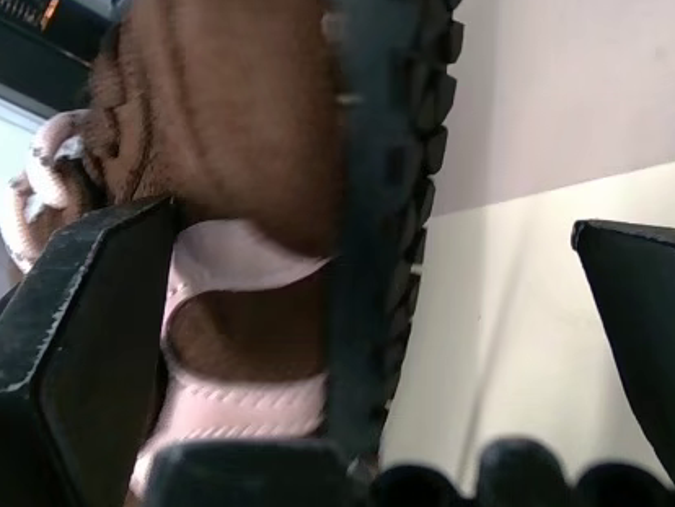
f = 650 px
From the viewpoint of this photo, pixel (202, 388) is 11.3 centimetres away.
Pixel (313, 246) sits 10.1 centimetres from the camera.
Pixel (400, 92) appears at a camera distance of 9.2 centimetres.
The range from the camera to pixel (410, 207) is 10.2 centimetres.
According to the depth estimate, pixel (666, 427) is 8.2 centimetres from the camera.
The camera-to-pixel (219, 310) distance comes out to 10.8 centimetres.
